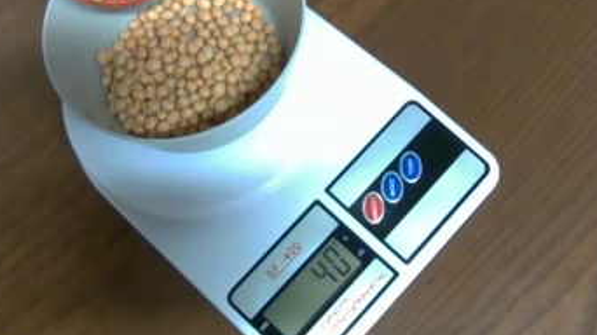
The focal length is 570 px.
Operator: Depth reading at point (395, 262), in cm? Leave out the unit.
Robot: 28.1
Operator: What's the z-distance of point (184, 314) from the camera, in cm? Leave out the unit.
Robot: 29.5
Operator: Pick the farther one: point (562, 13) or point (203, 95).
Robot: point (562, 13)
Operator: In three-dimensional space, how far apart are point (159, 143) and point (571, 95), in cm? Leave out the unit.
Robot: 22.5
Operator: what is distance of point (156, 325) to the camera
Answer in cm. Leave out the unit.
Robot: 29.4
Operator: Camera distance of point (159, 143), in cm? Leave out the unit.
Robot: 25.3
